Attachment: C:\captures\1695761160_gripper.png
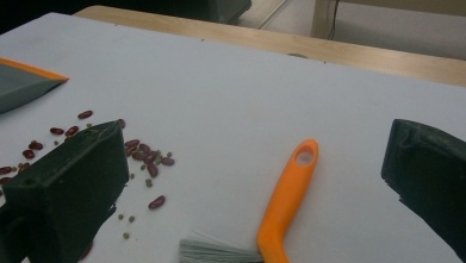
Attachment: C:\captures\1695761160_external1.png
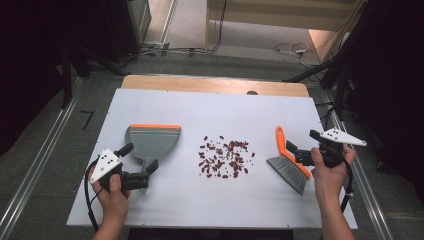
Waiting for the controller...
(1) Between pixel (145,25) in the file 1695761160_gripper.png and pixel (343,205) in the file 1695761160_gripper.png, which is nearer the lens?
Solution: Of pixel (343,205) in the file 1695761160_gripper.png and pixel (145,25) in the file 1695761160_gripper.png, the camera is closer to pixel (343,205) in the file 1695761160_gripper.png.
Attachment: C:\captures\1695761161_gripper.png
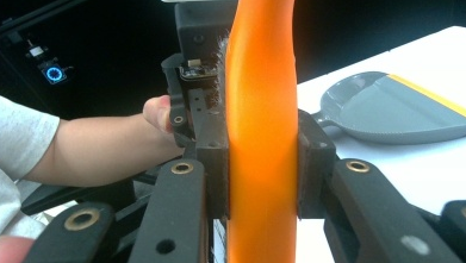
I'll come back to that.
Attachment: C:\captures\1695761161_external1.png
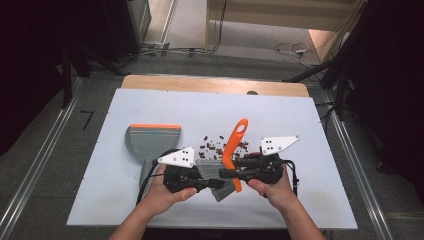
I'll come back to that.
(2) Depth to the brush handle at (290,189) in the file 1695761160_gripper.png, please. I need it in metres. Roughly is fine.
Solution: The brush handle at (290,189) in the file 1695761160_gripper.png sits 0.21 metres from the camera.
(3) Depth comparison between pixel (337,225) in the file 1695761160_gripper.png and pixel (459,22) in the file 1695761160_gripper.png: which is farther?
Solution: As for pixel (337,225) in the file 1695761160_gripper.png and pixel (459,22) in the file 1695761160_gripper.png, the farther away is pixel (459,22) in the file 1695761160_gripper.png.
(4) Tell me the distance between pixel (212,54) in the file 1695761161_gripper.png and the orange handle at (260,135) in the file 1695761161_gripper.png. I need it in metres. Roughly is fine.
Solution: A straight line from pixel (212,54) in the file 1695761161_gripper.png to the orange handle at (260,135) in the file 1695761161_gripper.png would be 0.11 metres long.
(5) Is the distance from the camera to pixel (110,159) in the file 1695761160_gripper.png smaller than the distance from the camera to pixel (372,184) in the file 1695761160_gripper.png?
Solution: yes
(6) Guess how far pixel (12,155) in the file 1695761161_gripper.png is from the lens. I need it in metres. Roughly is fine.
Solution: The distance from the camera to pixel (12,155) in the file 1695761161_gripper.png is 0.32 metres.
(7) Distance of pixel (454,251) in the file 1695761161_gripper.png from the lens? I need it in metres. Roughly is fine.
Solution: The camera depth at pixel (454,251) in the file 1695761161_gripper.png is 0.05 metres.
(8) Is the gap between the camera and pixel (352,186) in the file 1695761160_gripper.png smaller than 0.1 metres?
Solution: no
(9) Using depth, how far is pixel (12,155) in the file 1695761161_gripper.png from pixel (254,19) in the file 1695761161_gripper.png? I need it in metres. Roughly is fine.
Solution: Taking depth into account, pixel (12,155) in the file 1695761161_gripper.png and pixel (254,19) in the file 1695761161_gripper.png are 0.38 metres apart.
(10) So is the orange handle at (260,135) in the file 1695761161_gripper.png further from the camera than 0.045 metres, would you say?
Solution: yes
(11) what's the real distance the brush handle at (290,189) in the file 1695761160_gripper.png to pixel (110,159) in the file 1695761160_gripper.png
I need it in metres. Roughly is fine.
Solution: The straight-line distance between the brush handle at (290,189) in the file 1695761160_gripper.png and pixel (110,159) in the file 1695761160_gripper.png is 0.17 metres.
